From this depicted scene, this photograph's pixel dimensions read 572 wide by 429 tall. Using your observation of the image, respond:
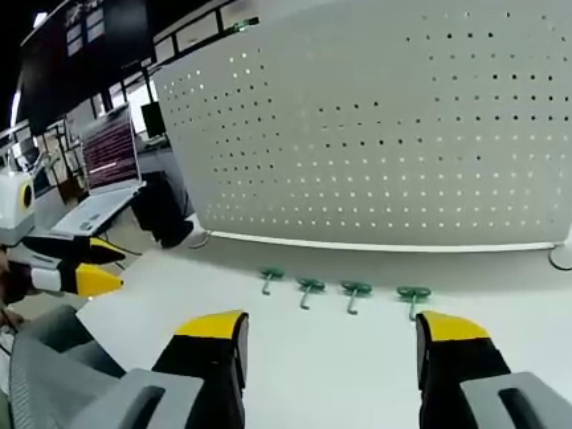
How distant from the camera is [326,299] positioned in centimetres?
37.1

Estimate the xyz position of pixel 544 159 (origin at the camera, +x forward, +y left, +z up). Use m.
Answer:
(0.237, -0.324, 0.061)

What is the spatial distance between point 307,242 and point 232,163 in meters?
0.19

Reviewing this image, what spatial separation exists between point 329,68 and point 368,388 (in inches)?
14.78

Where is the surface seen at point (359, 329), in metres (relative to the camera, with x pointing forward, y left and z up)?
(0.311, -0.084, -0.140)

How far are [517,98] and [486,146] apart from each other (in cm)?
7.4

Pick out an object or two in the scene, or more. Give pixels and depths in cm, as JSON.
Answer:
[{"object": "plate", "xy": [404, 123], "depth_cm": 31.2}]

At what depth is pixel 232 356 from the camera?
7.8cm

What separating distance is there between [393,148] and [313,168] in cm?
12.4

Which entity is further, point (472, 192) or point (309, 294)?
point (309, 294)

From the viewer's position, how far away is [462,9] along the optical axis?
203 millimetres

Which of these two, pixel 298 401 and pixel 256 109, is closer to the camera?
pixel 298 401

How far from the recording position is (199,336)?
88mm

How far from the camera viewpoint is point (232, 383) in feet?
0.23

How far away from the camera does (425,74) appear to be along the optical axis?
0.27 meters

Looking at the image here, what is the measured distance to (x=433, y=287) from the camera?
0.33 m

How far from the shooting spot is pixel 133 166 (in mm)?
724

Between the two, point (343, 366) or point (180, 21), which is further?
point (180, 21)
